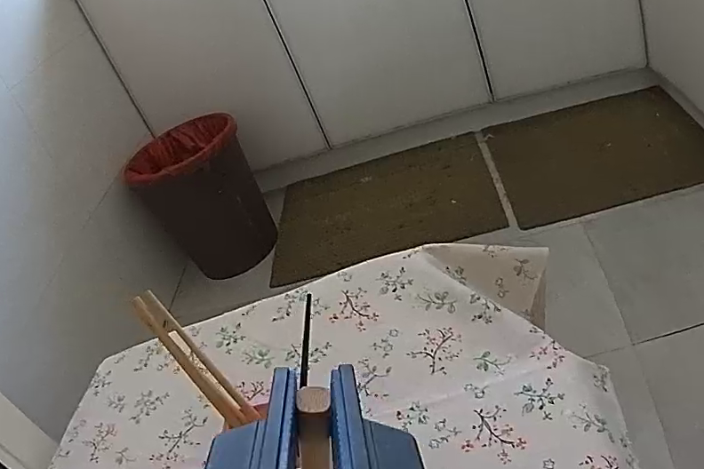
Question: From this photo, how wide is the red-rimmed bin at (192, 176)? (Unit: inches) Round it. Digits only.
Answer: 9

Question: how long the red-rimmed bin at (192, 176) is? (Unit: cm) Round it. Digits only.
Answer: 37

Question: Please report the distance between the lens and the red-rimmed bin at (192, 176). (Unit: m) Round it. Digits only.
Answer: 1.04

